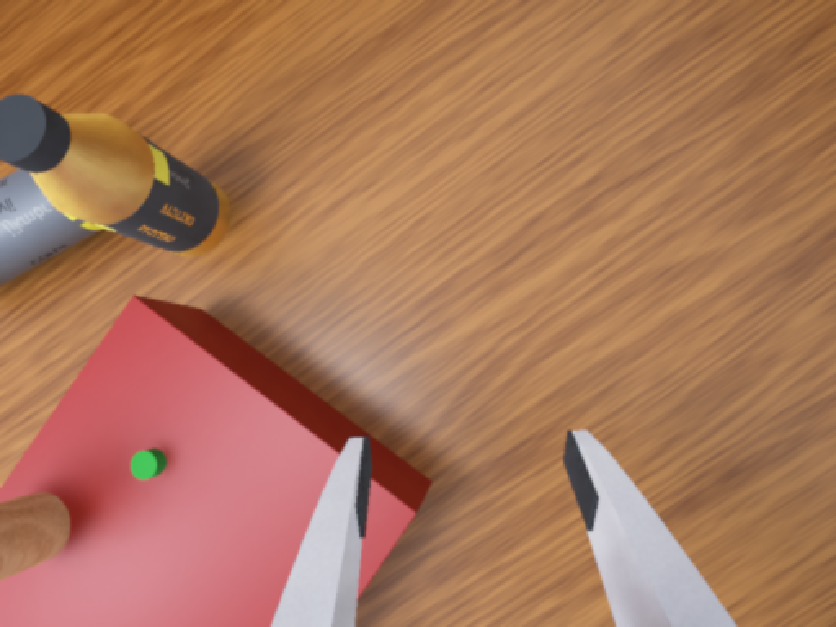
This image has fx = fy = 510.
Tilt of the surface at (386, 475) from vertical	0 degrees
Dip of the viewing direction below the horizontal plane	80 degrees
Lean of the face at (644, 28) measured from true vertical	90 degrees
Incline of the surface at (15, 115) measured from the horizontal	0 degrees
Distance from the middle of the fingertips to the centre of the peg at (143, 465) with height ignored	16.7cm
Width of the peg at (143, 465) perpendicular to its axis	1.4cm
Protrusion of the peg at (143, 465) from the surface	0.8cm
